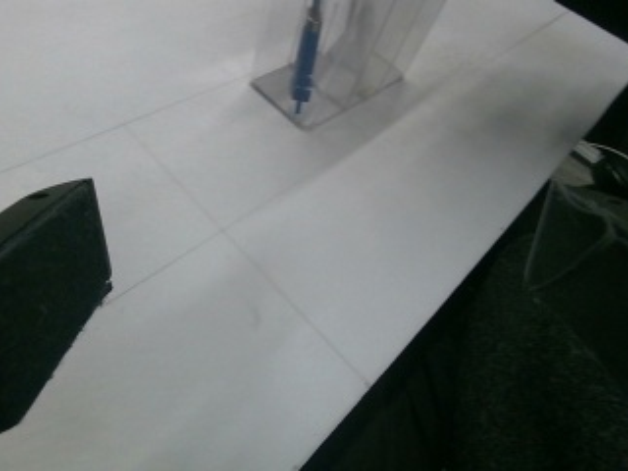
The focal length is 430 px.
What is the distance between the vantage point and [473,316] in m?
0.27

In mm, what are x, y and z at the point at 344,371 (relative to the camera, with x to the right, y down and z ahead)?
(14, 64, 202)

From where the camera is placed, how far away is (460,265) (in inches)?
10.24

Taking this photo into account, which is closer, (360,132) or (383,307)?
(383,307)

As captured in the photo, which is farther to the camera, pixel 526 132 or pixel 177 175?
pixel 526 132

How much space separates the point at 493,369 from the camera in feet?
0.82

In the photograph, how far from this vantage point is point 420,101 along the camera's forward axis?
34.4 cm

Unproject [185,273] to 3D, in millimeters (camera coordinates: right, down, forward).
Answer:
(-63, 19, 205)

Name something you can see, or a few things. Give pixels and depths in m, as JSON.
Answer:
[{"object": "blue pen", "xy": [305, 52], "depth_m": 0.249}]

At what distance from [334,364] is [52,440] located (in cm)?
12.0

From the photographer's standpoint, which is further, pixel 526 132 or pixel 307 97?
pixel 526 132

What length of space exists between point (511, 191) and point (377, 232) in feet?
0.40

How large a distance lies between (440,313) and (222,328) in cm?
12.4

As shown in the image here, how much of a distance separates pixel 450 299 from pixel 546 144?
192 millimetres

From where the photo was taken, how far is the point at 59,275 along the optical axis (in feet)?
0.23

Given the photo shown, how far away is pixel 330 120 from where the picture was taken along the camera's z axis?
0.30m

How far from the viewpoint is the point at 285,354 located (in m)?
0.20

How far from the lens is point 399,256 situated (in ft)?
0.82
